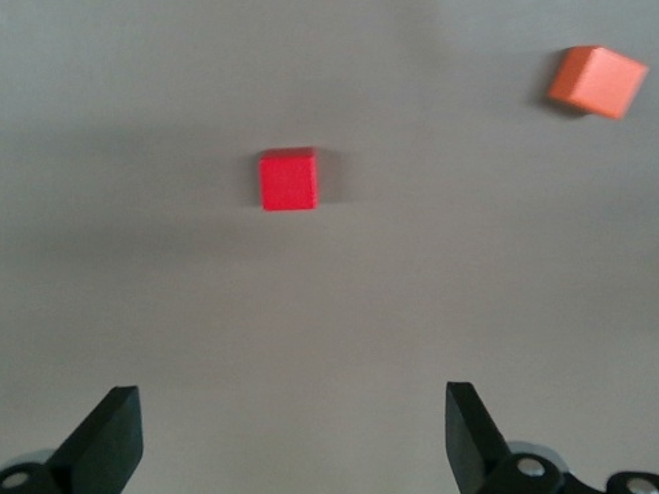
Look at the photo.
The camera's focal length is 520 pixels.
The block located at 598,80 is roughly 7 cm across.
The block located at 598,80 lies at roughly 44 cm from the camera.
